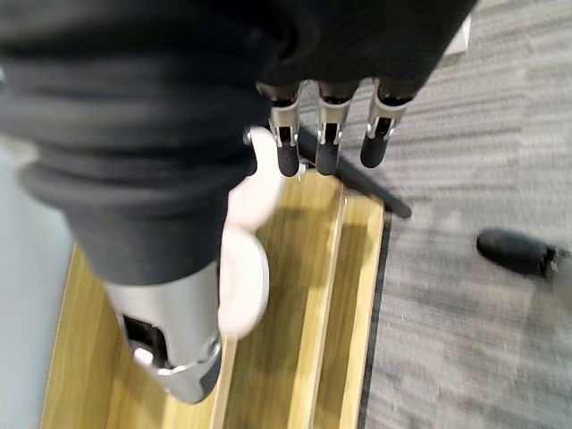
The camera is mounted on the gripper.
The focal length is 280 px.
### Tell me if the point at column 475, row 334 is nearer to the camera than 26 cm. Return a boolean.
False

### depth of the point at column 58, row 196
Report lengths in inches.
1.8 in.

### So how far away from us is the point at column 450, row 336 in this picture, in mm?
525 mm.

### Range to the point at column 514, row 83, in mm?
525 mm.

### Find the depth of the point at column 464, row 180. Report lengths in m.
0.549 m.

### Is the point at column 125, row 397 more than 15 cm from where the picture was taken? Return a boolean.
True

